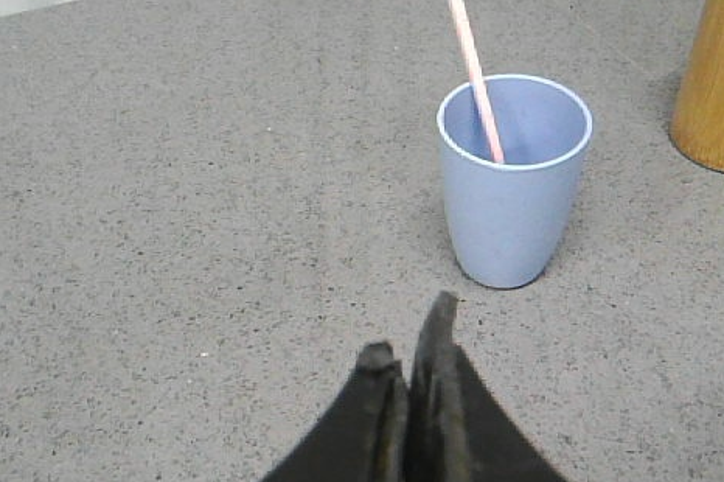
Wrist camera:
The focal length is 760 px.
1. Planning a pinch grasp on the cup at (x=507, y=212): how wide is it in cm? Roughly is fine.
Approximately 7cm.
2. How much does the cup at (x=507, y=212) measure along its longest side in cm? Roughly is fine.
Approximately 12cm.
